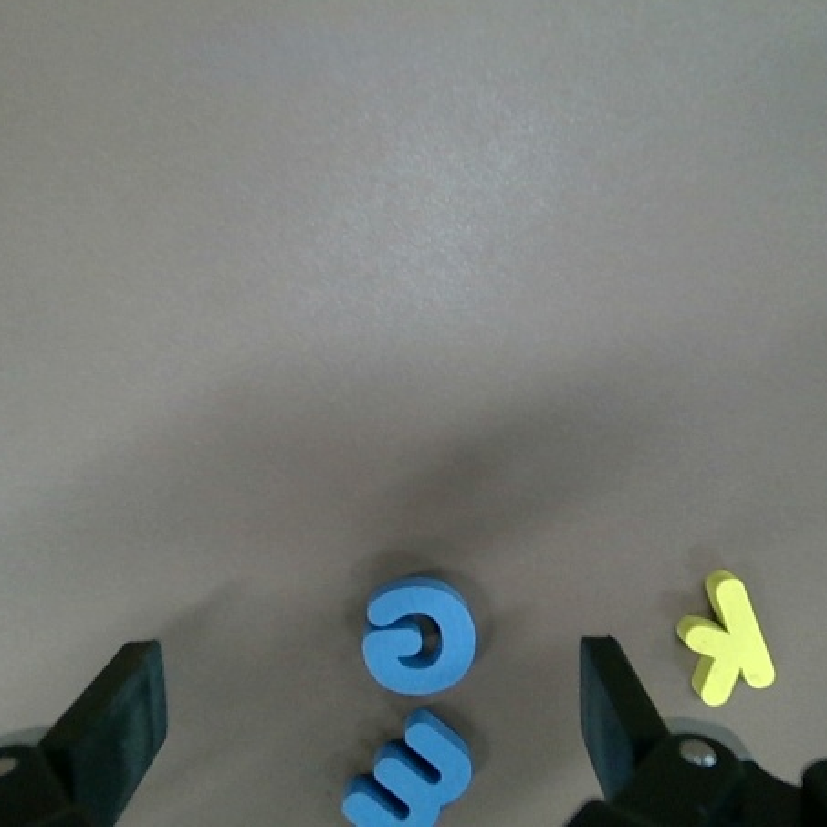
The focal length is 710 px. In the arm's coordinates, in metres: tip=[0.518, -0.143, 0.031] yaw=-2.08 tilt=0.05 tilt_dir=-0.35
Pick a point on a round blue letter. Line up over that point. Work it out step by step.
Round blue letter: pixel (420, 634)
Spot straight below the gripper: (380, 604)
Error right in the picture: about 0.011 m
Error up in the picture: about -0.011 m
Picture right, in the arm's axes = (cos(yaw), sin(yaw)) = (cos(-2.08), sin(-2.08)) = (-0.487, -0.873)
Picture up, in the arm's axes = (-sin(yaw), cos(yaw)) = (0.873, -0.487)
Move = error right * picture right + error up * picture up = 0.011 * (-0.487, -0.873) + (-0.011) * (0.873, -0.487) = (-0.015, -0.004) m
Target = tip + move = (0.518, -0.143) + (-0.015, -0.004) = (0.503, -0.147) m
Distance to move = sqrt((-0.015)^2 + (-0.004)^2) = 0.016 m
Lined up before the move (within 0.02 m)? 0.016 < 0.02, so yes
